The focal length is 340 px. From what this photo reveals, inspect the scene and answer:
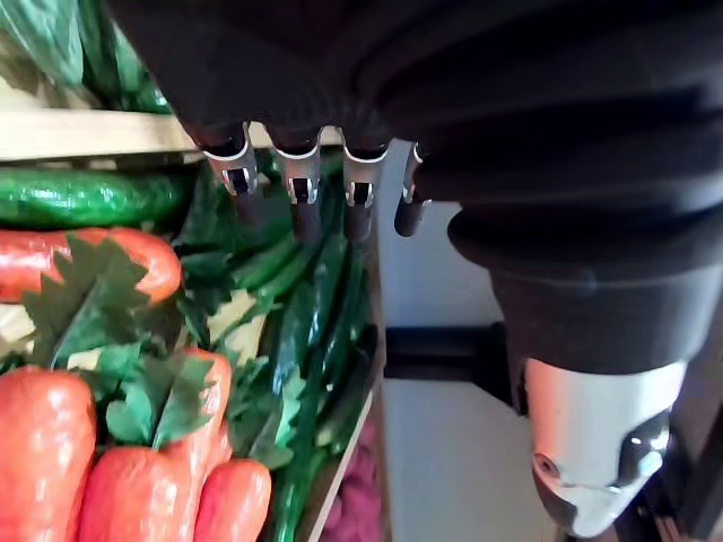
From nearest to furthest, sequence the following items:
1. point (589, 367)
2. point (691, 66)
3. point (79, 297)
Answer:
point (691, 66), point (589, 367), point (79, 297)

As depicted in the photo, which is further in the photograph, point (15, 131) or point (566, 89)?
point (15, 131)

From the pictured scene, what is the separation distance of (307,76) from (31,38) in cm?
13.4

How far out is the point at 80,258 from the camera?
0.132 m

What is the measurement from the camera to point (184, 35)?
6.1 centimetres

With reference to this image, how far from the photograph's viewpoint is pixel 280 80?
0.071m

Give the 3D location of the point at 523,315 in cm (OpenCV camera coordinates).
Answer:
(3.5, 0.8, 7.9)

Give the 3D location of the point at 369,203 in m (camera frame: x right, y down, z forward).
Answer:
(0.000, -0.040, 0.177)

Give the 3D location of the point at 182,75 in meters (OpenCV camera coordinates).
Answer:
(-0.039, -0.043, 0.071)

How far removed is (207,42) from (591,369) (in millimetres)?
93

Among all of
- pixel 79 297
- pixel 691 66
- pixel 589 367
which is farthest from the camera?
pixel 79 297

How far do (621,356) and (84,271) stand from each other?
17.8 centimetres

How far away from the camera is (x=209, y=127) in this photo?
0.308 ft

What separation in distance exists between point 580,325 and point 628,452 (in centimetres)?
3.1

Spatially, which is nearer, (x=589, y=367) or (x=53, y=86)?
(x=589, y=367)

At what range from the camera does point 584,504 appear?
0.103 metres

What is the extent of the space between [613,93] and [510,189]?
0.017m

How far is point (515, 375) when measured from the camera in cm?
12.2

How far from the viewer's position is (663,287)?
62 millimetres

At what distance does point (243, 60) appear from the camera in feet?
0.216

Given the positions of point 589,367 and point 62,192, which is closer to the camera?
point 589,367

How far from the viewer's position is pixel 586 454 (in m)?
0.086

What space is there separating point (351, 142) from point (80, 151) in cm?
13.1
